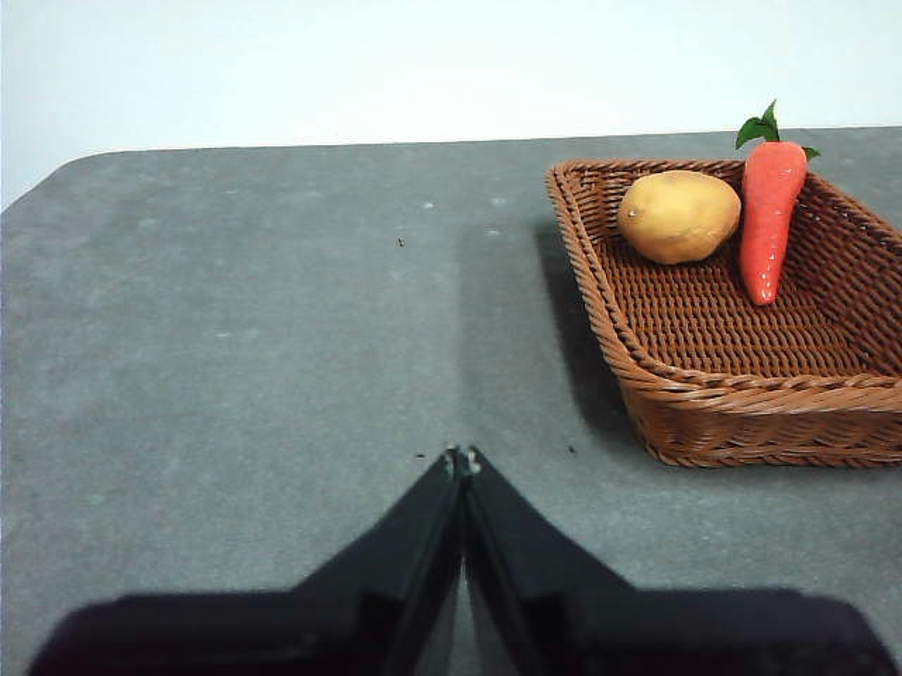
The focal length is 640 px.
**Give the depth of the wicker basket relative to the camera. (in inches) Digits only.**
10.2

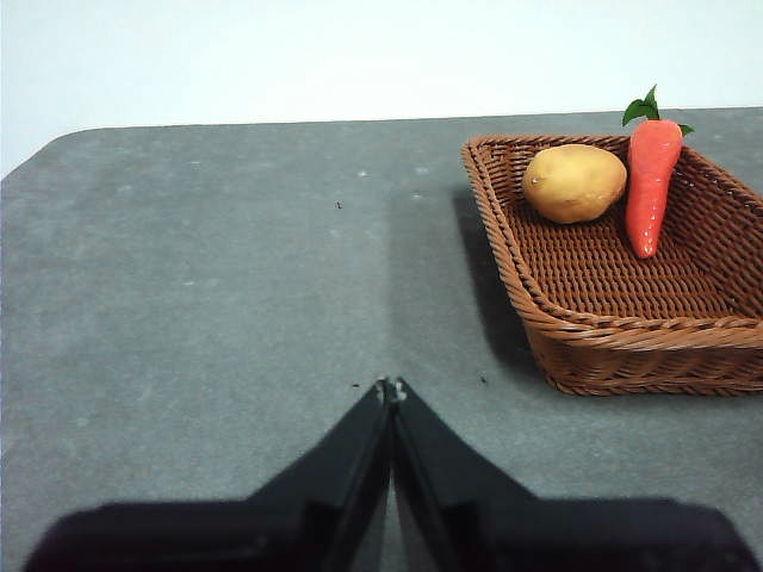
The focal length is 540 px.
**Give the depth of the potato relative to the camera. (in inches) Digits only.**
16.5

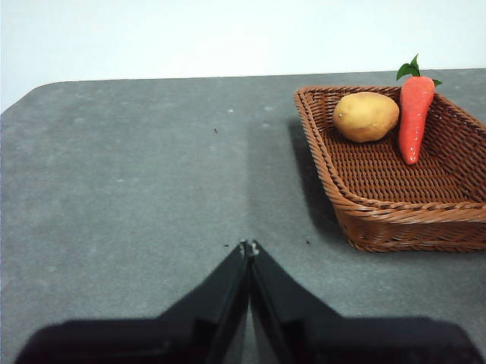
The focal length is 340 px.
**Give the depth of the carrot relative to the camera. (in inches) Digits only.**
17.4

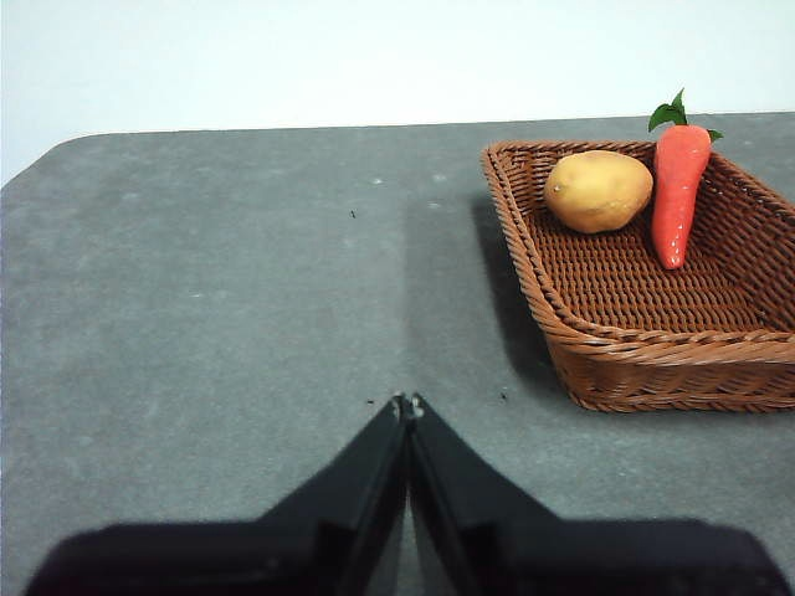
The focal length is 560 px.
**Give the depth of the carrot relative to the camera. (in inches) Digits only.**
17.4

